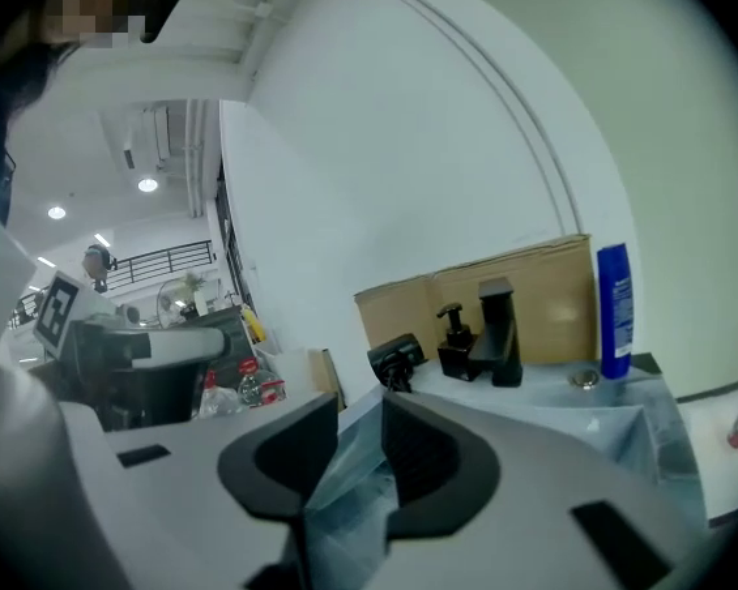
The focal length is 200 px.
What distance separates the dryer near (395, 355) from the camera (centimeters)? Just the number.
40.1
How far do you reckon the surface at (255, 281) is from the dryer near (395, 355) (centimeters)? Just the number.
168.6
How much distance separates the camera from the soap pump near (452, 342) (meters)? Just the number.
0.346
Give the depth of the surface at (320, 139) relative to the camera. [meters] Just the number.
0.595
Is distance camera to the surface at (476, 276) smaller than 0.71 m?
Yes
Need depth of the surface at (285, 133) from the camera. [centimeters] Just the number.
74.6
